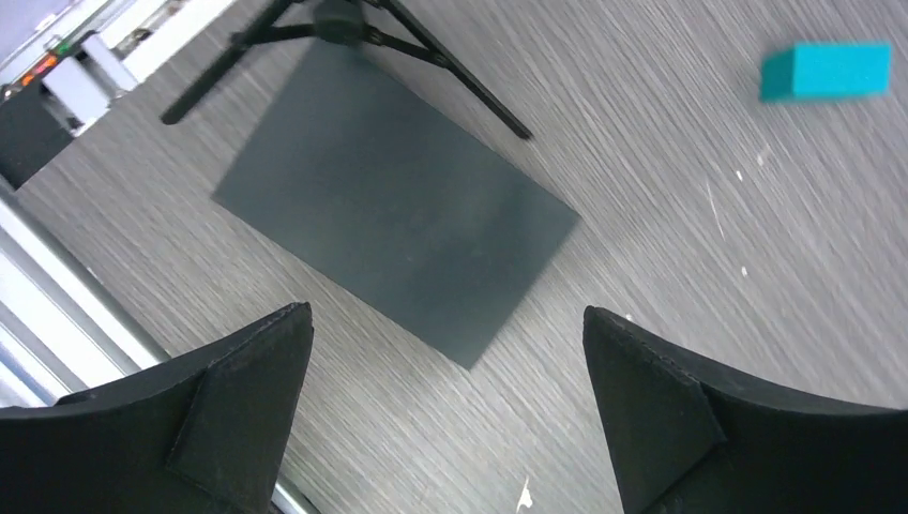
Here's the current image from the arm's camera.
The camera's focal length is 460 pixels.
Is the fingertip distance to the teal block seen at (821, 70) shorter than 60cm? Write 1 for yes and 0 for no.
1

